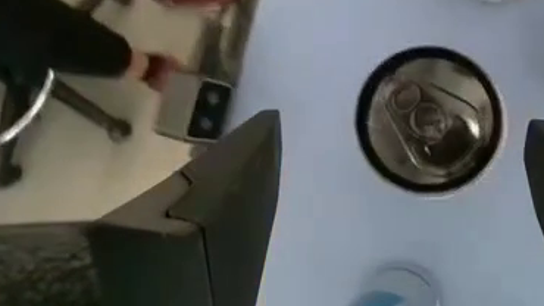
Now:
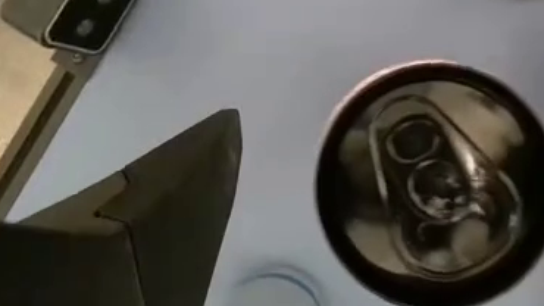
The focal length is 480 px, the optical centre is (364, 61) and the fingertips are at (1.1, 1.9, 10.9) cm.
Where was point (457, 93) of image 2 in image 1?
[425, 63]
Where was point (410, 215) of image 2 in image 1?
[418, 142]
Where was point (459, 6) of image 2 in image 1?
[464, 22]
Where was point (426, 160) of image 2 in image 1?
[416, 107]
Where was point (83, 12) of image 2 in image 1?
[202, 113]
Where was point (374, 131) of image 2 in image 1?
[382, 100]
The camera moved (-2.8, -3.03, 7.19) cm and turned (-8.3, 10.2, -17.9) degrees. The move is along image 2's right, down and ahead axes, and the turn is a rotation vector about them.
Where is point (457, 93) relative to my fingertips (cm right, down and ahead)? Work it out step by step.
Match in image 1: (425, 63)
Lens distortion: small
Without the rotation = (425, 63) rotated by (8.3, -10.2, 17.9) degrees = (348, 0)
Parallax in x = 348 - 457 = -109 px
Pixels from centre = 348 - 364 = -16 px
Depth = (focal length × move right - pixels from centre × move ahead) / parallax = (480 × (-2.8) - (-16) × 7.19) / (-109) = (-1344 - (-115.04)) / (-109) = -1228.96 / (-109) = 11.3 cm
Right of the camera = (x - centre x) × depth / focal length = (457 - 364) × 11.3 / 480 = 2.2 cm
Down from the camera = (y - centre y) × depth / focal length = (93 - 61) × 11.3 / 480 = 0.8 cm
From the fingertips = (right, down, depth) - fingertips = (2.2, 0.8, 11.3) - (1.1, 1.9, 10.9) = (1.1, -1.1, 0.4) cm
Would closing now pinch that exact spot? maybe
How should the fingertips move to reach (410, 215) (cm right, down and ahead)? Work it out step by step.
Match in image 1: (418, 142)
Lens distortion: small
Without the rotation = (418, 142) rotated by (8.3, -10.2, 17.9) degrees = (317, 72)
Parallax in y = 72 - 215 = -143 px
Pixels from centre = 72 - 61 = 11 px
Depth = (focal length × move down - pixels from centre × move ahead) / parallax = (480 × (-3.03) - 11 × 7.19) / (-143) = (-1454.4 - 79.09) / (-143) = -1533.49 / (-143) = 10.7 cm
Right of the camera = (x - centre x) × depth / focal length = (410 - 364) × 10.7 / 480 = 1.0 cm
Down from the camera = (y - centre y) × depth / focal length = (215 - 61) × 10.7 / 480 = 3.4 cm
From the fingertips = (right, down, depth) - fingertips = (1.0, 3.4, 10.7) - (1.1, 1.9, 10.9) = (-0.1, 1.5, -0.2) cm
Would closing now pinch that exact spot? maybe
